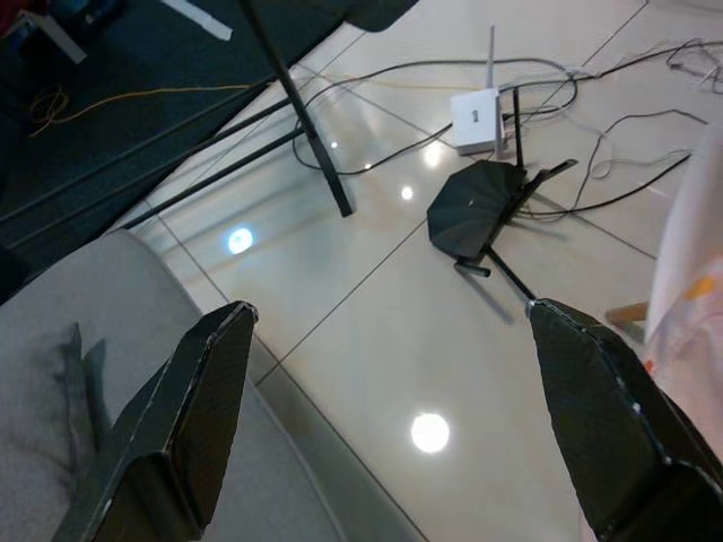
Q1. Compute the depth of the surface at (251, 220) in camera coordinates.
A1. ~113 cm.

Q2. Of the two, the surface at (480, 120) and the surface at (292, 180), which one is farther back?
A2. The surface at (292, 180).

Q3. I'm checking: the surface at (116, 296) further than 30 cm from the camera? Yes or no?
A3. Yes.

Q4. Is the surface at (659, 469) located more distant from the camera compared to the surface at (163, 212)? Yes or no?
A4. No.

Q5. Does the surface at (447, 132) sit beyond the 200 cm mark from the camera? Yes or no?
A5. No.

